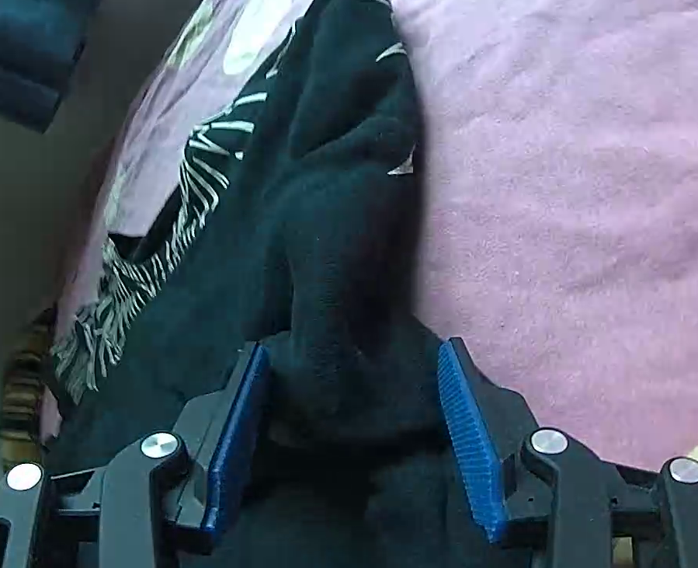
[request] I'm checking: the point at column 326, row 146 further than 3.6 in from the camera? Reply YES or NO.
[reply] YES.
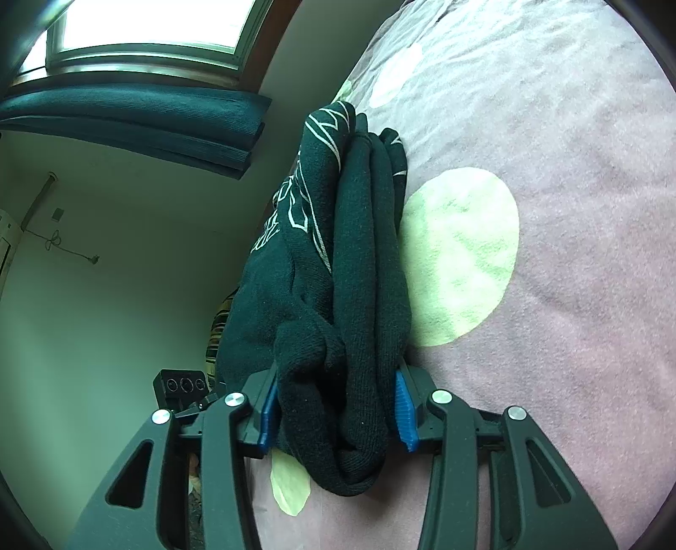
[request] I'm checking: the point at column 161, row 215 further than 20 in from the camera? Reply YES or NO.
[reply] YES.
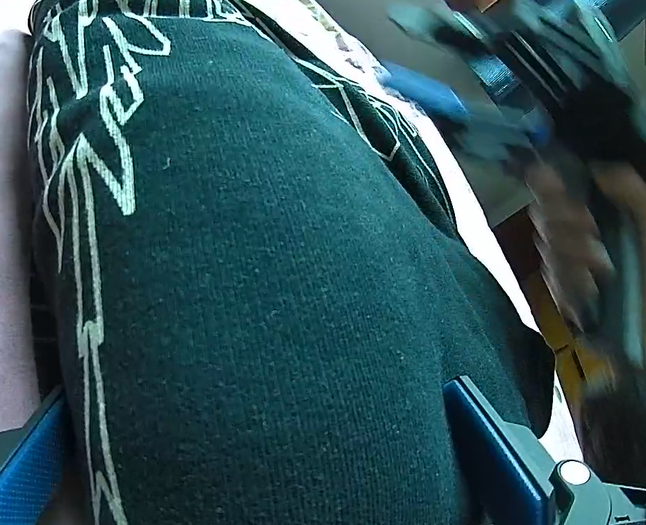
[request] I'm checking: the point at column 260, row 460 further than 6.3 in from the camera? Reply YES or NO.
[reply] NO.
